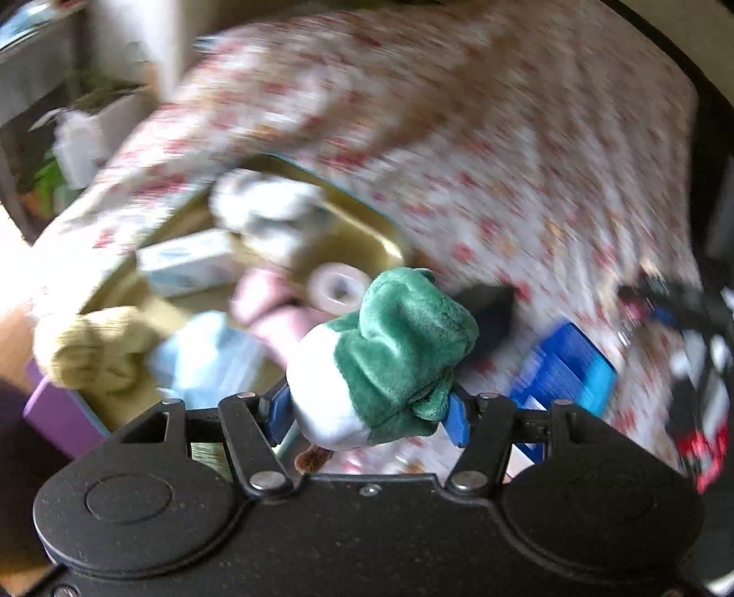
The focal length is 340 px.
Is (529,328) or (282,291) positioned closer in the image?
(282,291)

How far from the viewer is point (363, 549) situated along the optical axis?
4.4 centimetres

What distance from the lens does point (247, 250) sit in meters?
0.30

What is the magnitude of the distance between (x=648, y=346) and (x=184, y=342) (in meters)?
0.55

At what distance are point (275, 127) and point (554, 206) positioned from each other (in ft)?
1.25

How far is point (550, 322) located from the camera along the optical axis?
35.9 centimetres

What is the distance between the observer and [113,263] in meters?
0.26

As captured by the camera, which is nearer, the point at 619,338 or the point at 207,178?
the point at 207,178

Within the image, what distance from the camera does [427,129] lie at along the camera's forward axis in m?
0.42

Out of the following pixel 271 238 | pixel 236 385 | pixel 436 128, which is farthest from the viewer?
pixel 436 128

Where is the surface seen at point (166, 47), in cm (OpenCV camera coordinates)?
(-28.9, -35.7, 32.0)

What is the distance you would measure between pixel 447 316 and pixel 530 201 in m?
0.38

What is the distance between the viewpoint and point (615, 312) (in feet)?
1.23

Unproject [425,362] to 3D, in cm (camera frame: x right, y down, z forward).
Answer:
(1.9, 2.1, 11.4)

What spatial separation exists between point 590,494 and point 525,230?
0.40 m

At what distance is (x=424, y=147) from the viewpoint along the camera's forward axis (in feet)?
1.34

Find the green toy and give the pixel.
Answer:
(390, 358)

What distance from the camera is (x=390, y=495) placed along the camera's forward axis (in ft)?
0.19

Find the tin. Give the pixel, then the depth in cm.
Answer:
(367, 216), 31.9 cm
